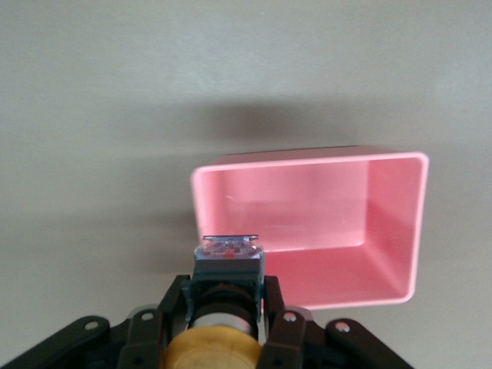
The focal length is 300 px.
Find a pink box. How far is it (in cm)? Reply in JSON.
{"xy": [334, 213], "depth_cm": 26.5}
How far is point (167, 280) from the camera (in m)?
0.284
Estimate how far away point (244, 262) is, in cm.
14.4
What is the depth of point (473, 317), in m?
0.305
